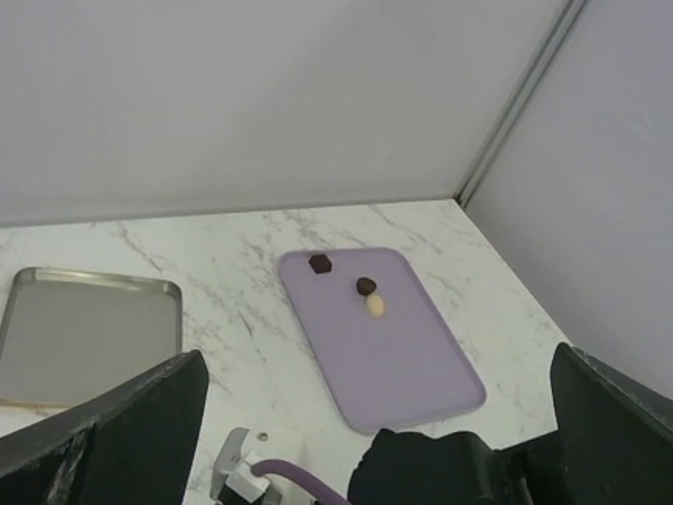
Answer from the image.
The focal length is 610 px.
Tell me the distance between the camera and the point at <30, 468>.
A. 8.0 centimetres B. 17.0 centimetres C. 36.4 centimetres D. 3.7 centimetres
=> A
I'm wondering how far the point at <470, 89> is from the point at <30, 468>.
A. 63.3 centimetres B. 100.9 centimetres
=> B
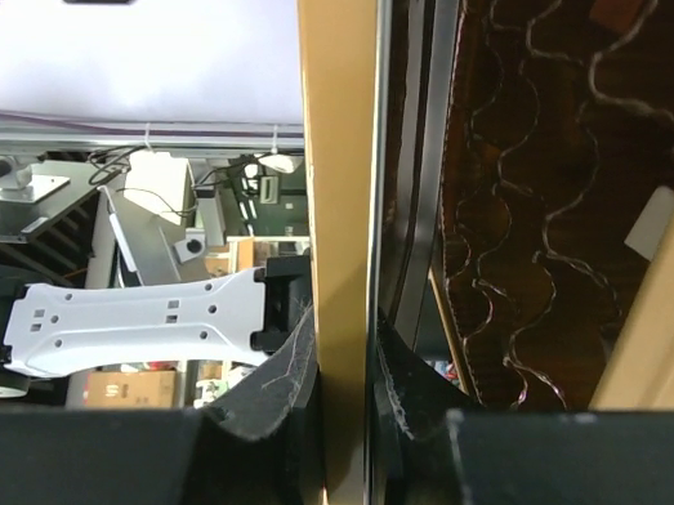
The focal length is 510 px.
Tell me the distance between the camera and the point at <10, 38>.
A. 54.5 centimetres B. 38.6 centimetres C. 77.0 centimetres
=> A
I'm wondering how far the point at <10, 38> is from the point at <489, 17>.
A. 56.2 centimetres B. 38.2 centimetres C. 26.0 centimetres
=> A
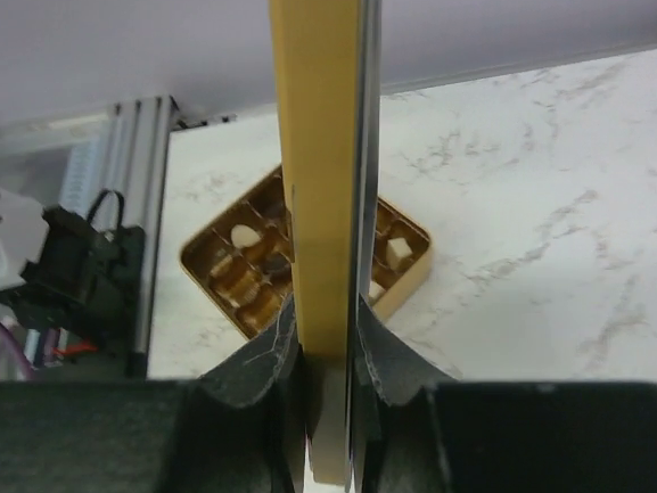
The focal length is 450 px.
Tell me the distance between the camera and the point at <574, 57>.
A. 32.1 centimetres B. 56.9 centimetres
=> B
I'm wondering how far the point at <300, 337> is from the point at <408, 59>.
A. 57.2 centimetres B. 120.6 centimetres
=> A
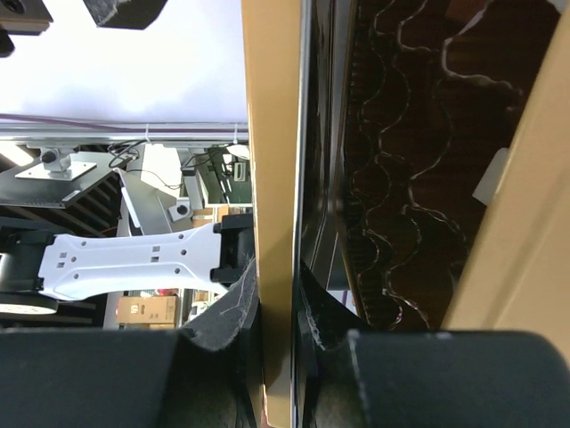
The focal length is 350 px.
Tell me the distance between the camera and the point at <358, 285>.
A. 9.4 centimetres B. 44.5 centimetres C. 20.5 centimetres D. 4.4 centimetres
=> C
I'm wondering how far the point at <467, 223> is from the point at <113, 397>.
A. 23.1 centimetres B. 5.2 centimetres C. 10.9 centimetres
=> C
